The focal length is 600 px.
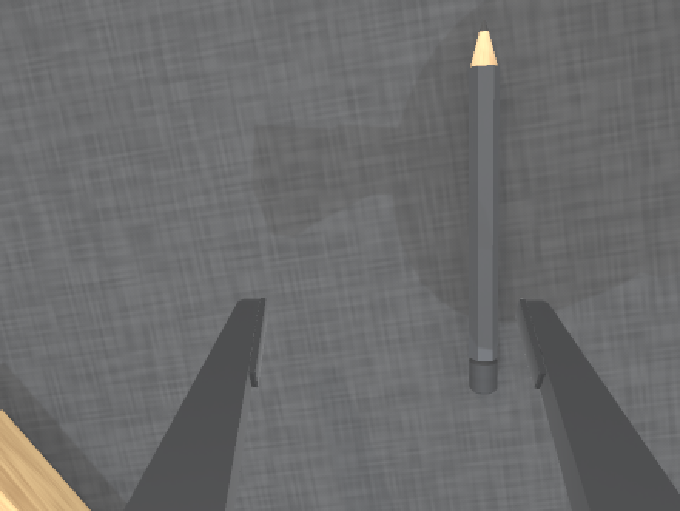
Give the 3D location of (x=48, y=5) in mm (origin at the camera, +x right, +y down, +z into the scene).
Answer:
(-76, -65, 158)

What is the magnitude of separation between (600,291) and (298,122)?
9.2cm

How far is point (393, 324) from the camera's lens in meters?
0.167

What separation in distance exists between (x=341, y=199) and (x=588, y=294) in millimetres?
71

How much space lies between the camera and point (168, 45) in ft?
0.515

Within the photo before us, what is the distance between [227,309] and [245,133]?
0.049m

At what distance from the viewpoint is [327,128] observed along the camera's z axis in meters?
0.158

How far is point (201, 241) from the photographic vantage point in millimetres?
167

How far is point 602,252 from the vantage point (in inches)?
6.23

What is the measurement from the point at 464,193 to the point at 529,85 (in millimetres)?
32

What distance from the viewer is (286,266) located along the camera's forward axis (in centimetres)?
16.6

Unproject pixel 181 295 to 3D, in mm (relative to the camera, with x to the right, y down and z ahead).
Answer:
(-45, 11, 171)

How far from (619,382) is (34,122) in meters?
0.175

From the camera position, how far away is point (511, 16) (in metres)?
0.148

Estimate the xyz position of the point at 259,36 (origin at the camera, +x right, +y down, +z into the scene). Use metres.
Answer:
(-0.021, -0.056, 0.155)

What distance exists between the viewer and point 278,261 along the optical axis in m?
0.166

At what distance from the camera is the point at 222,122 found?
0.160m
